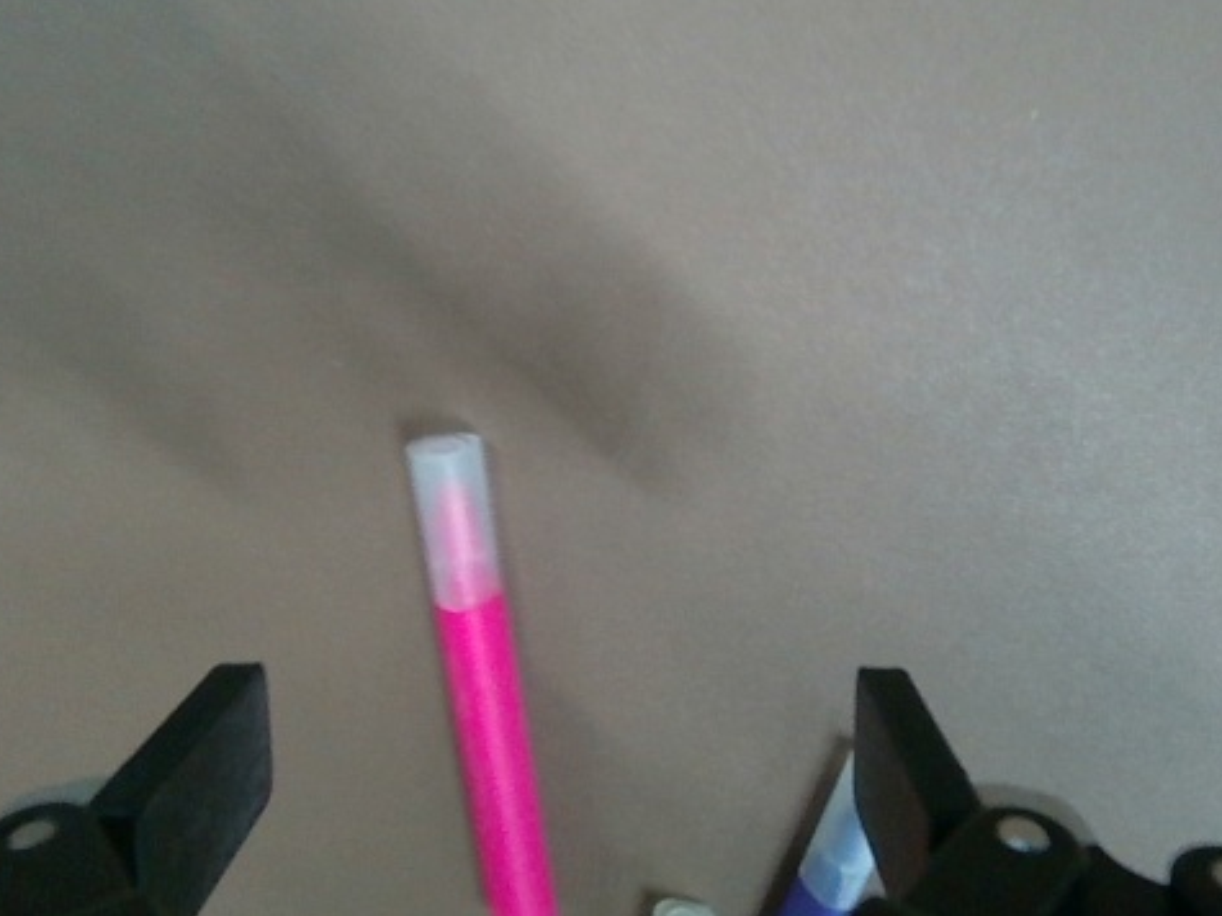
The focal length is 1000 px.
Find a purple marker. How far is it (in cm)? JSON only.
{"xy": [814, 896], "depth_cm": 23.8}
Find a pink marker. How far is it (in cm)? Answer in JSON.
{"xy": [479, 716], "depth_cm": 22.6}
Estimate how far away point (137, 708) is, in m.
0.24
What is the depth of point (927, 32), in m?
0.20
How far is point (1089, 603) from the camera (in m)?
0.23
